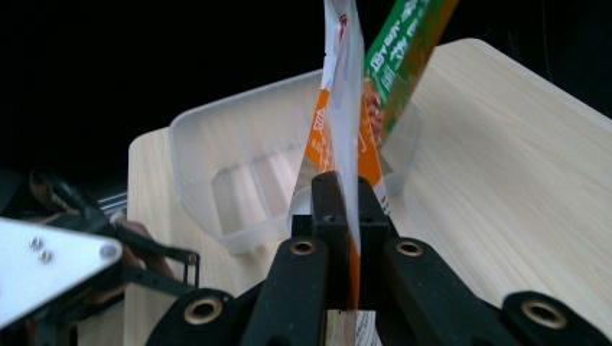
Not the pixel distance, the real one: how far is the point at (x=529, y=196) from the point at (x=523, y=234)? Use a full sentence. The point at (x=529, y=196) and the point at (x=523, y=234) sit about 0.05 metres from each other.
Of the two, the point at (x=192, y=107) and the point at (x=529, y=196), which is closest to the camera? Use a full sentence. The point at (x=192, y=107) and the point at (x=529, y=196) differ in depth, and the closer of them is the point at (x=529, y=196).
Quick sanity check: the point at (x=556, y=46) more than 1.7 metres out from the camera? no
Which sits closer to the camera, the point at (x=57, y=257) or the point at (x=523, y=234), in this frame? Use a full sentence. Of the point at (x=57, y=257) and the point at (x=523, y=234), the camera is closer to the point at (x=57, y=257).
